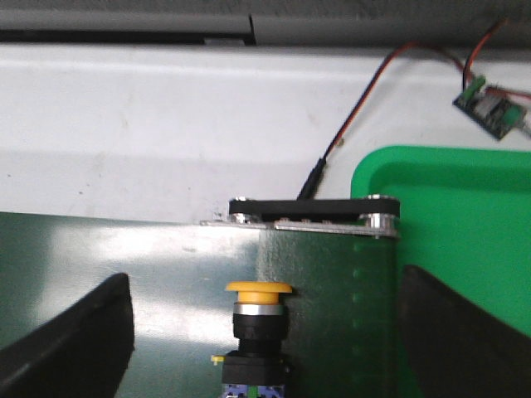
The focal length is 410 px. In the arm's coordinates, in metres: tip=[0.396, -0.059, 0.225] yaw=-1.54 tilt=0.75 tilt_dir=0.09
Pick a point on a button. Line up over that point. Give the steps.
Button: pixel (258, 332)
Going straight down, the gripper lands at: (285, 329)
Error right in the image ≈ -0.014 m
Error up in the image ≈ -0.003 m
Image right, in the arm's axes = (cos(yaw), sin(yaw)) = (cos(-1.54), sin(-1.54)) = (0.031, -1.000)
Image up, in the arm's axes = (-sin(yaw), cos(yaw)) = (1.000, 0.031)
Move = error right · image right + error up · image up = -0.014 · (0.031, -1.000) + (-0.003) · (1.000, 0.031) = (-0.003, 0.014) m
Target = tip + move = (0.396, -0.059) + (-0.003, 0.014) = (0.393, -0.045) m
Length of the move = √((-0.003)² + 0.014²) = 0.014 m
Lined up already (within 0.02 m)? 0.014 < 0.02, so yes
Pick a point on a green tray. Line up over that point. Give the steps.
Green tray: pixel (448, 215)
Going straight down, the gripper lands at: (285, 329)
Error right in the image ≈ 0.129 m
Error up in the image ≈ 0.086 m
Image right, in the arm's axes = (cos(yaw), sin(yaw)) = (cos(-1.54), sin(-1.54)) = (0.031, -1.000)
Image up, in the arm's axes = (-sin(yaw), cos(yaw)) = (1.000, 0.031)
Move = error right · image right + error up · image up = 0.129 · (0.031, -1.000) + 0.086 · (1.000, 0.031) = (0.090, -0.126) m
Target = tip + move = (0.396, -0.059) + (0.090, -0.126) = (0.486, -0.185) m
Length of the move = √(0.090² + (-0.126)²) = 0.155 m
Lined up already (within 0.02 m)? 0.155 ≥ 0.02, so no
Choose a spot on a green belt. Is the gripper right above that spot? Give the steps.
Green belt: pixel (167, 274)
Going straight down, the gripper lands at: (285, 329)
Error right in the image ≈ -0.074 m
Error up in the image ≈ 0.034 m
Image right, in the arm's axes = (cos(yaw), sin(yaw)) = (cos(-1.54), sin(-1.54)) = (0.031, -1.000)
Image up, in the arm's axes = (-sin(yaw), cos(yaw)) = (1.000, 0.031)
Move = error right · image right + error up · image up = -0.074 · (0.031, -1.000) + 0.034 · (1.000, 0.031) = (0.032, 0.075) m
Target = tip + move = (0.396, -0.059) + (0.032, 0.075) = (0.428, 0.016) m
Length of the move = √(0.032² + 0.075²) = 0.082 m
Lined up (within 0.02 m)? 0.082 ≥ 0.02, so no
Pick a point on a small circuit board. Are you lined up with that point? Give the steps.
Small circuit board: pixel (491, 112)
Going straight down, the gripper lands at: (285, 329)
Error right in the image ≈ 0.173 m
Error up in the image ≈ 0.170 m
Image right, in the arm's axes = (cos(yaw), sin(yaw)) = (cos(-1.54), sin(-1.54)) = (0.031, -1.000)
Image up, in the arm's axes = (-sin(yaw), cos(yaw)) = (1.000, 0.031)
Move = error right · image right + error up · image up = 0.173 · (0.031, -1.000) + 0.170 · (1.000, 0.031) = (0.175, -0.168) m
Target = tip + move = (0.396, -0.059) + (0.175, -0.168) = (0.571, -0.227) m
Length of the move = √(0.175² + (-0.168)²) = 0.243 m
Lined up (within 0.02 m)? 0.243 ≥ 0.02, so no
